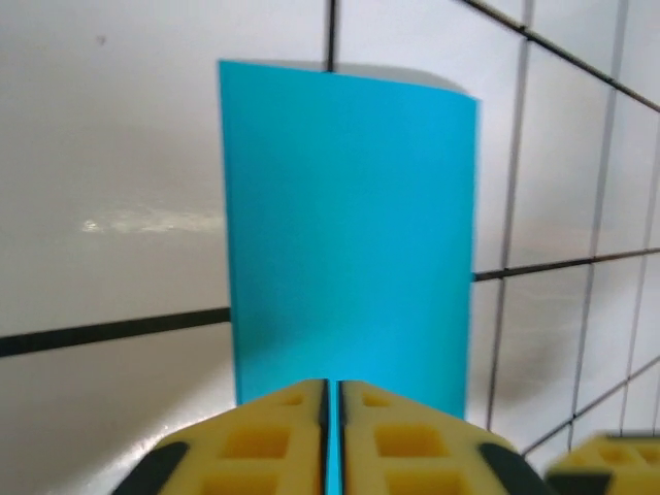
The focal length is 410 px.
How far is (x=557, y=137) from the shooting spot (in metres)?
0.194

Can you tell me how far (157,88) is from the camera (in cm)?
8.4

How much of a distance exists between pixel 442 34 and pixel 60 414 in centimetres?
14.9

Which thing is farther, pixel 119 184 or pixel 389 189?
pixel 389 189

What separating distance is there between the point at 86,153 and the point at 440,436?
0.270ft

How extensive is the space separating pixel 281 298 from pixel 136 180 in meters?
0.046

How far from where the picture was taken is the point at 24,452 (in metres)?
0.078

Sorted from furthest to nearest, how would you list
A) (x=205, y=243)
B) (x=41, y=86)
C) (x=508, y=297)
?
(x=508, y=297) > (x=205, y=243) > (x=41, y=86)

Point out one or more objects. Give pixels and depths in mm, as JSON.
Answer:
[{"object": "paper", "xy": [351, 226], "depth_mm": 120}]

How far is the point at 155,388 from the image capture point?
0.301 ft

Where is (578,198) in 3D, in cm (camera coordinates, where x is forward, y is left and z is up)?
(21.6, -13.3, 2.7)

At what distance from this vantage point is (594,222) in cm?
23.4

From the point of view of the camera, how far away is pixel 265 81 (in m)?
0.098

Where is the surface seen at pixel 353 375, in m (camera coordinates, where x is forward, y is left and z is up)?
(0.129, -0.008, -0.040)

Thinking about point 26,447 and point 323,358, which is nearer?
point 26,447

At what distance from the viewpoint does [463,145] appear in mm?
148

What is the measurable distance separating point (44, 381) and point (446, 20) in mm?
150

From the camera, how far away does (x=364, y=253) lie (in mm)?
125
